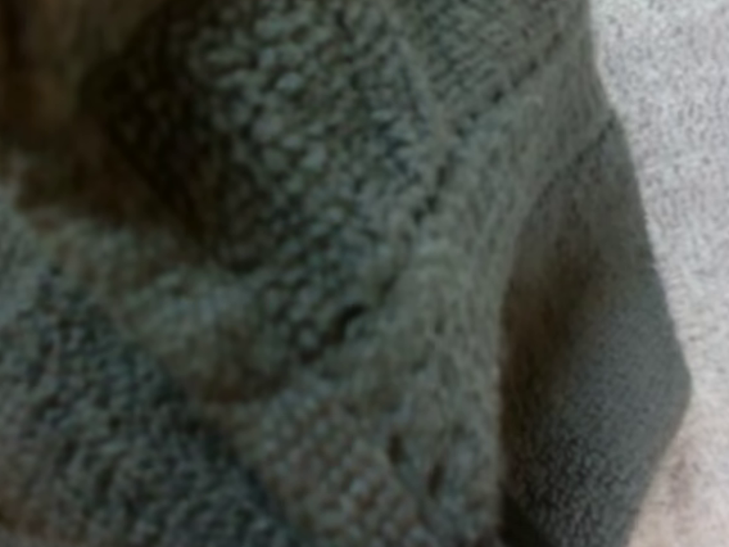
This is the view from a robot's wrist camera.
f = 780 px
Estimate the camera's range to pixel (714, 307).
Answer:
Around 18.5 centimetres
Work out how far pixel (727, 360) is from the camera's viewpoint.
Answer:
Around 18.8 centimetres
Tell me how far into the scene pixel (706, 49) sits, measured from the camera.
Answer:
Around 17.0 centimetres
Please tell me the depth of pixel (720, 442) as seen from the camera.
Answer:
Around 19.3 centimetres
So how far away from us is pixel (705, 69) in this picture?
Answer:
Around 17.1 centimetres
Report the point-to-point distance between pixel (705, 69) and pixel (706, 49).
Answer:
Around 0.4 centimetres
